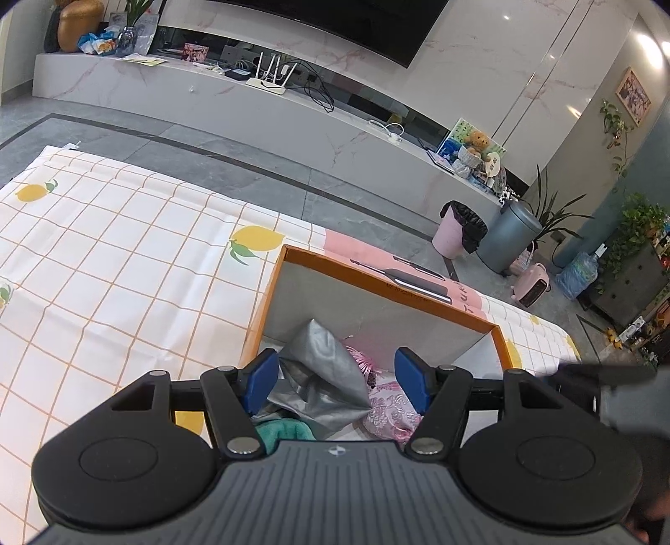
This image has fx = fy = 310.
**Question:** I'm curious how wide the silver-grey cloth is. (in cm) Round it.
**Answer:** Roughly 9 cm.

**Question:** Distance from the teal towel at column 284, row 428 to the silver-grey cloth at column 322, row 387 in cm? Round it.
**Answer:** Roughly 5 cm.

**Question:** How far back from the lens is the teal towel in cm? Round it.
**Answer:** Roughly 21 cm.

